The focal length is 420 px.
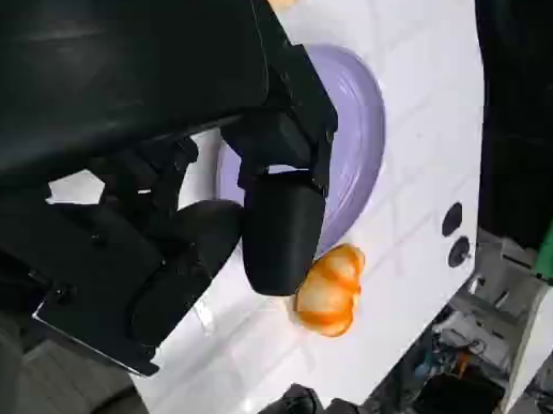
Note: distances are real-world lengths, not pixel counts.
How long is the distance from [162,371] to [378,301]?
0.329 m

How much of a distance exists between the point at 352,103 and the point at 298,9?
0.102 metres

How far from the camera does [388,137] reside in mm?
476

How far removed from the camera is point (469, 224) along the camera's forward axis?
2.346ft

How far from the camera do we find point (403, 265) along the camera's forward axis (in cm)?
60.6

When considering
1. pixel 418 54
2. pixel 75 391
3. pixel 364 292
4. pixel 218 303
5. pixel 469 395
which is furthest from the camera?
pixel 469 395

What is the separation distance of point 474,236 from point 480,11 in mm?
426

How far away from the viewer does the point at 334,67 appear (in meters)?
0.366

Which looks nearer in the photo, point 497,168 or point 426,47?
point 426,47

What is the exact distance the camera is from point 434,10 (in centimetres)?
45.6

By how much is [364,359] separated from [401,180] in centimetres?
27.8

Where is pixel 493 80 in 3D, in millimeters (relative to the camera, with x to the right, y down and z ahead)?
(431, -252, 834)

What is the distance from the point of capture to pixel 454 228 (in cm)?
67.9

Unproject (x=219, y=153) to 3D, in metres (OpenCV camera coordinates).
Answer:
(-0.041, -0.039, 0.306)

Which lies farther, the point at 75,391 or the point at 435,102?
the point at 75,391

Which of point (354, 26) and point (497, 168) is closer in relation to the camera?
point (354, 26)

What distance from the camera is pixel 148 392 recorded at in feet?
1.184

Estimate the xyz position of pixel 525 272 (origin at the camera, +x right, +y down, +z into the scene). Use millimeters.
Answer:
(591, 156, 993)

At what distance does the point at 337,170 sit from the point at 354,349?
0.969 ft

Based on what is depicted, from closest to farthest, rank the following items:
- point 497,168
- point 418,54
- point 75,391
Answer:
1. point 418,54
2. point 497,168
3. point 75,391

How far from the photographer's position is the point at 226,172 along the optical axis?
1.084 feet

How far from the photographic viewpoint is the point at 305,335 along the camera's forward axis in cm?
49.5

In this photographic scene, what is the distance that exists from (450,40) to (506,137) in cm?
47.1
